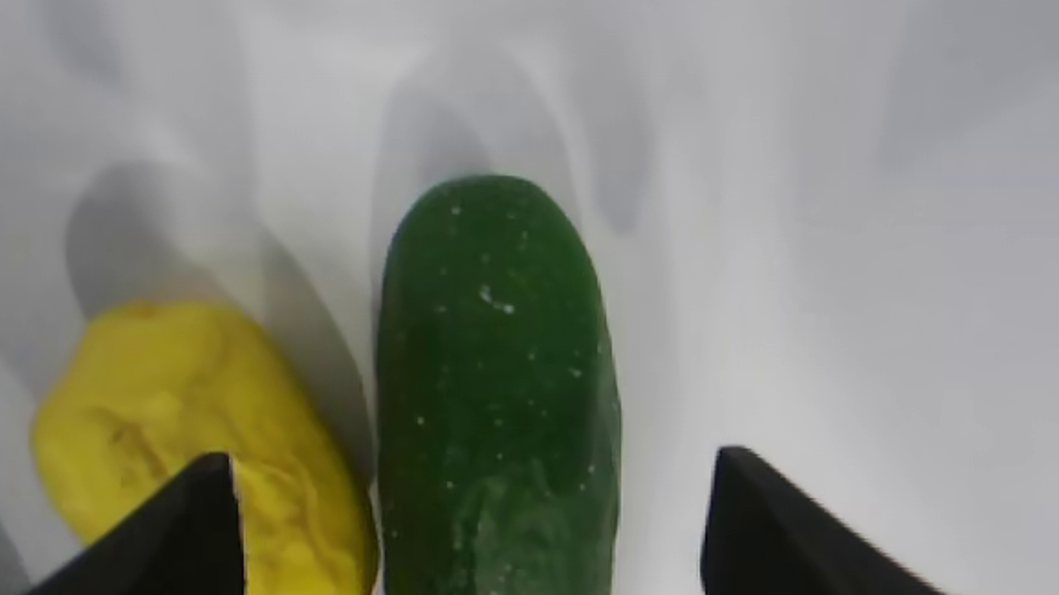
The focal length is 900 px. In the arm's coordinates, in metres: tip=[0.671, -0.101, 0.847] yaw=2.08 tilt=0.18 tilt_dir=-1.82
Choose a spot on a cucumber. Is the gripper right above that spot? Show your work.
Cucumber: pixel (491, 504)
Going straight down, the gripper lands at: (477, 469)
Error right in the picture: about 0.002 m
Error up in the picture: about -0.005 m
Picture right, in the arm's axes = (cos(yaw), sin(yaw)) = (cos(2.08), sin(2.08)) = (-0.487, 0.873)
Picture up, in the arm's axes = (-sin(yaw), cos(yaw)) = (-0.873, -0.487)
Move = error right * picture right + error up * picture up = 0.002 * (-0.487, 0.873) + (-0.005) * (-0.873, -0.487) = (0.003, 0.004) m
Target = tip + move = (0.671, -0.101) + (0.003, 0.004) = (0.674, -0.097) m
Distance to move = sqrt(0.003^2 + 0.004^2) = 0.005 m
Lined up (within 0.02 m)? 0.005 < 0.02, so yes
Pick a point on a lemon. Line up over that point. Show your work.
Lemon: pixel (290, 539)
Going straight down, the gripper lands at: (477, 469)
Error right in the picture: about -0.031 m
Error up in the picture: about -0.016 m
Picture right, in the arm's axes = (cos(yaw), sin(yaw)) = (cos(2.08), sin(2.08)) = (-0.487, 0.873)
Picture up, in the arm's axes = (-sin(yaw), cos(yaw)) = (-0.873, -0.487)
Move = error right * picture right + error up * picture up = -0.031 * (-0.487, 0.873) + (-0.016) * (-0.873, -0.487) = (0.029, -0.019) m
Target = tip + move = (0.671, -0.101) + (0.029, -0.019) = (0.700, -0.120) m
Distance to move = sqrt(0.029^2 + (-0.019)^2) = 0.035 m
Lined up before the move (within 0.02 m)? 0.035 >= 0.02, so no
